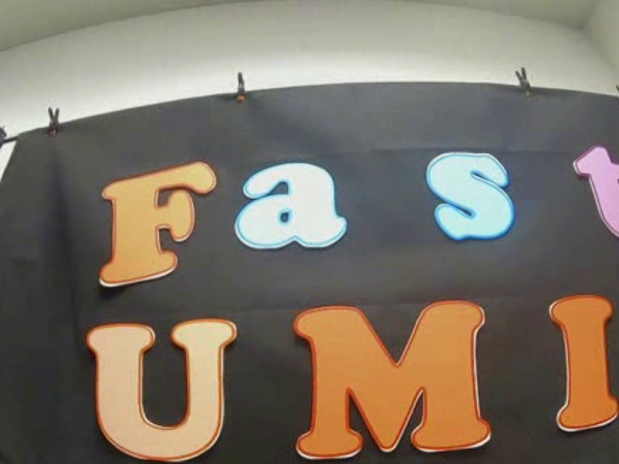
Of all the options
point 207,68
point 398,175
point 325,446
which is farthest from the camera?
point 207,68

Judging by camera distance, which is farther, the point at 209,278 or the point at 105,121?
the point at 105,121

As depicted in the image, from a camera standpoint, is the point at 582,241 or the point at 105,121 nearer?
the point at 582,241

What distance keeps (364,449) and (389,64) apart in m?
1.892

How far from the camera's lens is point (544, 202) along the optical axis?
0.824 meters

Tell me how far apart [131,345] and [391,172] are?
62.8 cm

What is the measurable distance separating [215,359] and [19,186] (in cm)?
68.7

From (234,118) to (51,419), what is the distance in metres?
0.842

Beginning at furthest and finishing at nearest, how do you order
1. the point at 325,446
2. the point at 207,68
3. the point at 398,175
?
the point at 207,68
the point at 398,175
the point at 325,446

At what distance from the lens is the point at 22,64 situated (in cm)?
217.2

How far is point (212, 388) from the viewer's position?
0.732 metres

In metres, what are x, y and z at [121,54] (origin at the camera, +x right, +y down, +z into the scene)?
(-0.956, -1.133, 2.135)

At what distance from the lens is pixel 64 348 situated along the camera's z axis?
805mm

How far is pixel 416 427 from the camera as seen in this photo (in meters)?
0.682

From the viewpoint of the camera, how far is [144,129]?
3.326ft

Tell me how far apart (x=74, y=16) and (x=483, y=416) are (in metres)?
2.928

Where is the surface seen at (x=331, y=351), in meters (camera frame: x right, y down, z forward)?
(0.040, 0.226, 0.739)

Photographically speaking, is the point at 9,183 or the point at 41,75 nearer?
the point at 9,183

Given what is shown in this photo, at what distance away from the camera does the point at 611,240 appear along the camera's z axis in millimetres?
774

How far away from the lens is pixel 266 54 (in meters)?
2.085

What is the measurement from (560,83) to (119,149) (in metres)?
1.981

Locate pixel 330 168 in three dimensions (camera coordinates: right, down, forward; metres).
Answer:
(0.043, -0.147, 0.907)

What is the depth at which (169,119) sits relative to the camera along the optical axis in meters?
1.020
